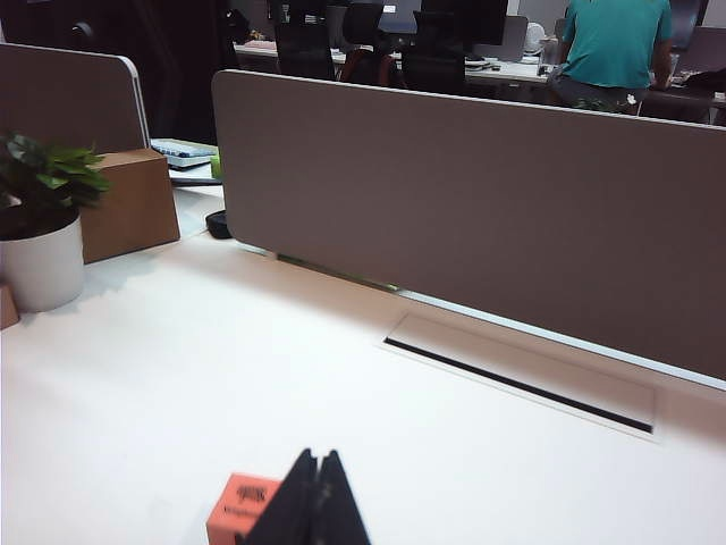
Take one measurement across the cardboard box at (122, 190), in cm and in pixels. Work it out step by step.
Actual span: about 18.9 cm
Endpoints: (116, 152), (133, 251)
Span in the image = sqrt((133 - 116)^2 + (251 - 152)^2) = 100 px
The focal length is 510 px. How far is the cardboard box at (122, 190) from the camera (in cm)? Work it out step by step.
Distance from the camera = focal length * actual span / span in the image = 510 * 18.9 / 100 = 96.4 cm
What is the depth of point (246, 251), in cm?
104.2
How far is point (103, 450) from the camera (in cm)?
58.8
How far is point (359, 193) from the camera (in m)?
0.84
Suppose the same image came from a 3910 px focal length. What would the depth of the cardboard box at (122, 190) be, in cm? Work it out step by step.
Distance from the camera = focal length * actual span / span in the image = 3910 * 18.9 / 100 = 739.0 cm
